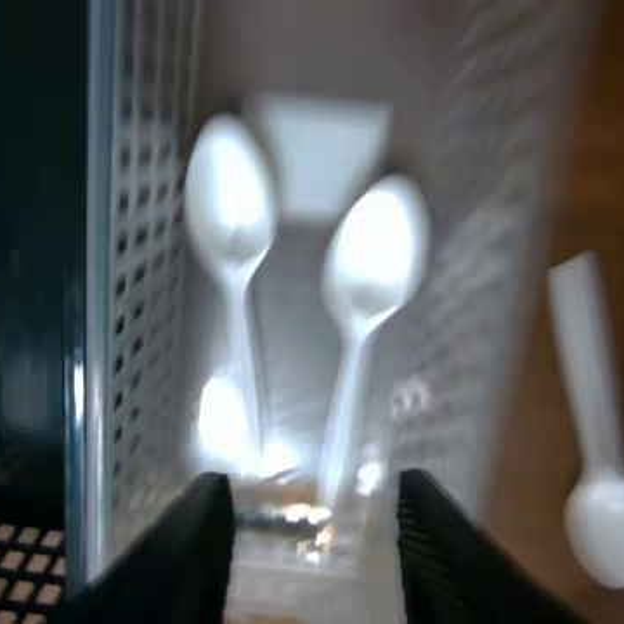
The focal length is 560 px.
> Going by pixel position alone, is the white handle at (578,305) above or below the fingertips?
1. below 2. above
2. above
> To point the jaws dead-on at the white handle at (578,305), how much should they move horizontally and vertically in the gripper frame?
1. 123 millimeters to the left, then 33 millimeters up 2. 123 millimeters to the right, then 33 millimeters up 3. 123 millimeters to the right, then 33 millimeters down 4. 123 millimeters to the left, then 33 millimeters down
3. 123 millimeters to the right, then 33 millimeters down
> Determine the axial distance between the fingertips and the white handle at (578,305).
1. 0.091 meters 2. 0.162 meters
2. 0.162 meters
